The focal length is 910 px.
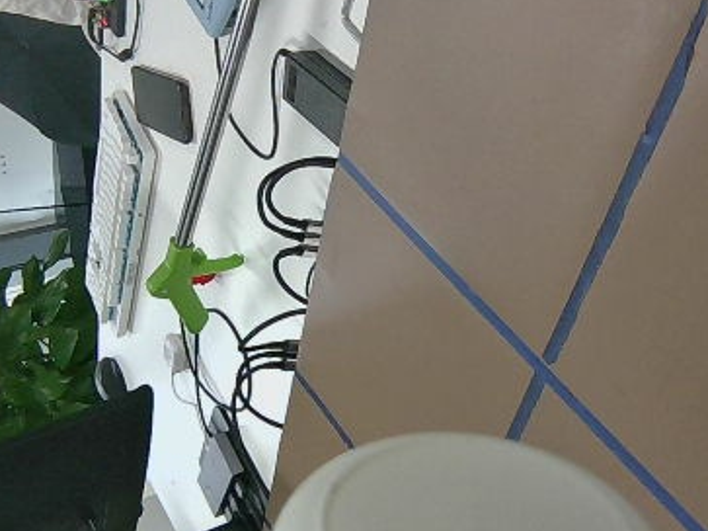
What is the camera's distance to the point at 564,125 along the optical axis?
0.491 m

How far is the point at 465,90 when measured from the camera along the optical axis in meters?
0.551

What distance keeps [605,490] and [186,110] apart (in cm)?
100.9

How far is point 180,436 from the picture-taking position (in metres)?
1.390

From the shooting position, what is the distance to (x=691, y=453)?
47.3 centimetres

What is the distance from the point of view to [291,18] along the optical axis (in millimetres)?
831

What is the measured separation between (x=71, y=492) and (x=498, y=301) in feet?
2.181

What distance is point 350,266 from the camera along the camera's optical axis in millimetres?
714

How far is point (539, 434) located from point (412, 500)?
1.538 feet

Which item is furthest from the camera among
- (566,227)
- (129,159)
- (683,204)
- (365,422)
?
(129,159)

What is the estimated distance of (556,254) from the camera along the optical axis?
0.521m

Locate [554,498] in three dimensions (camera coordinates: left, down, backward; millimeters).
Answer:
(-28, 32, -124)

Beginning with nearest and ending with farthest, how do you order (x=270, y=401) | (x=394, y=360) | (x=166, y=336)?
(x=394, y=360) → (x=270, y=401) → (x=166, y=336)

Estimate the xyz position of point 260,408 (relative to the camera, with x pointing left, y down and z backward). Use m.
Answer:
(0.109, 0.167, -1.058)

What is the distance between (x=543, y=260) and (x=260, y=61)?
0.464m

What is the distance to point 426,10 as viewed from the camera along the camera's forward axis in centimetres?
56.3

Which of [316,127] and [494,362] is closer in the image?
[494,362]

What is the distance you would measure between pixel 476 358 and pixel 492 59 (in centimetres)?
19.9

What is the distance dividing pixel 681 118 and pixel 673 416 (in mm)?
158

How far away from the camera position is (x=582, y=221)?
0.497m

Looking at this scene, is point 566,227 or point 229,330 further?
point 229,330

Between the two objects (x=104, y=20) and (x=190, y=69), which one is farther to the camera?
(x=104, y=20)

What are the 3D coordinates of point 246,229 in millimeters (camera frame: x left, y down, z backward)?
(121, -41, -1023)
